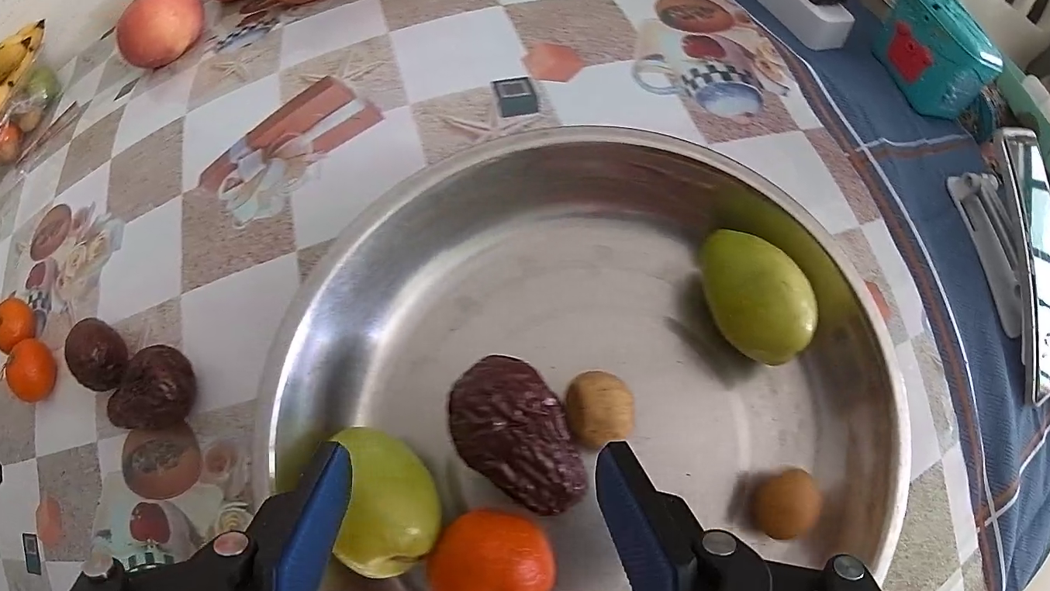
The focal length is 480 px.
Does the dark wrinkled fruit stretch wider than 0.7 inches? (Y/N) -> Y
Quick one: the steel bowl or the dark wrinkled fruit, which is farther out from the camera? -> the steel bowl
